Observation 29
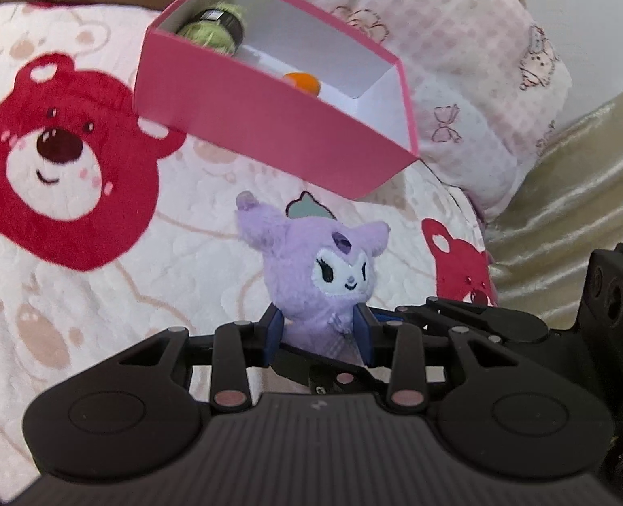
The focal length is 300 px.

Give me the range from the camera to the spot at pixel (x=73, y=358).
The depth is 15.3 centimetres.
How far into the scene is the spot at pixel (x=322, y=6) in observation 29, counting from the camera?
It's 32.6 centimetres away.
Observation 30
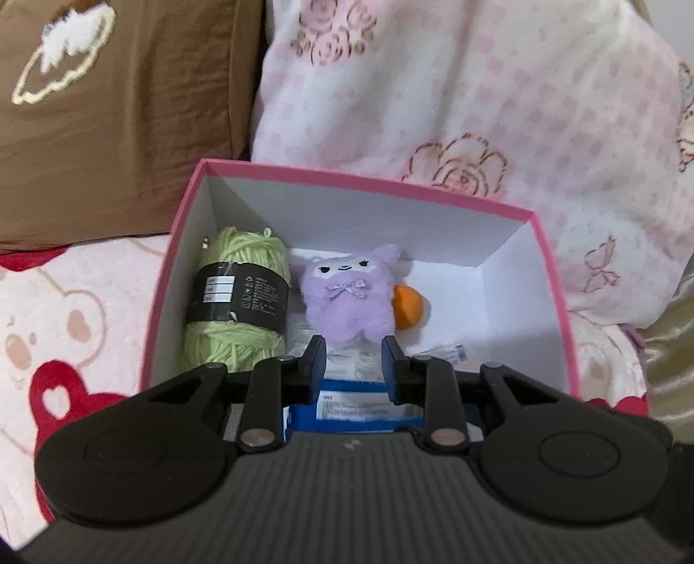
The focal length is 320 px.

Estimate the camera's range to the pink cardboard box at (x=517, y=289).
The pink cardboard box at (x=517, y=289) sits about 27.6 centimetres away.
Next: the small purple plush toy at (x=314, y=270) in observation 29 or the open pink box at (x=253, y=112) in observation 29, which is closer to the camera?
The small purple plush toy, by the look of it.
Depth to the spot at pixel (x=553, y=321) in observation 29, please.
55.5 centimetres, roughly.
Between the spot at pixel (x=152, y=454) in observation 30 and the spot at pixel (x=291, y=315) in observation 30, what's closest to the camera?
The nearer one is the spot at pixel (x=152, y=454) in observation 30.
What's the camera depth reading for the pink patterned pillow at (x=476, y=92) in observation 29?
The depth is 40.0 centimetres.
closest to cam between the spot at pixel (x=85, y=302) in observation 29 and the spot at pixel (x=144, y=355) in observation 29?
the spot at pixel (x=144, y=355) in observation 29
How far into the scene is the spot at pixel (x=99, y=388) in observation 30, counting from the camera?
Roughly 20.1 centimetres.
